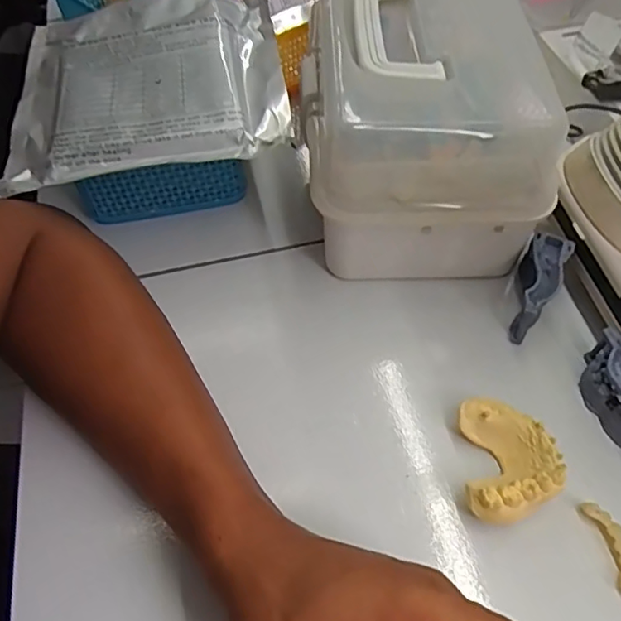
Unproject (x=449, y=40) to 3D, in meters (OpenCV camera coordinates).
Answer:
(0.093, -0.181, 0.375)

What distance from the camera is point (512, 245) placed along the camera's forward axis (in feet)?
1.247

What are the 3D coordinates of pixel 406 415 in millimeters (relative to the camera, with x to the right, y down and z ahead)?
(61, 66, 349)

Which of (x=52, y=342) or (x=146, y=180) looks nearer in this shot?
(x=52, y=342)

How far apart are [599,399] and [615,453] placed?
3.3 cm

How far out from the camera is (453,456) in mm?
338

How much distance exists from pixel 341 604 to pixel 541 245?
0.275 m

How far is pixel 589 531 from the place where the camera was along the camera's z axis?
0.307 meters

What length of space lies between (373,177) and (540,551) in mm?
233

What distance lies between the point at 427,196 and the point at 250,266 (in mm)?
148

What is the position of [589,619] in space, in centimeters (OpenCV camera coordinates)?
(14.4, 15.9, 28.4)

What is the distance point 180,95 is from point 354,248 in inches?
6.57

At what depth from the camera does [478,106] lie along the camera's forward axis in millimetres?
340

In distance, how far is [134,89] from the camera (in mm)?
405

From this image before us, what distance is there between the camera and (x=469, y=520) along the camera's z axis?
0.315 metres

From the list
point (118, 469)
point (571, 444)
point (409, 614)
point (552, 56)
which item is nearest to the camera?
point (409, 614)

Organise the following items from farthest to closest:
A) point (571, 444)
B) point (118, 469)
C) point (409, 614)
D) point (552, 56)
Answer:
point (552, 56)
point (571, 444)
point (118, 469)
point (409, 614)

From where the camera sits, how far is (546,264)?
0.379 metres

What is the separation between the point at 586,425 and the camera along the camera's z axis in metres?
0.342

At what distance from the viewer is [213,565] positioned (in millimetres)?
251

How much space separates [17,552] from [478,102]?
370 mm

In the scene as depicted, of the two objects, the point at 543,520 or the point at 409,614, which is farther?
the point at 543,520
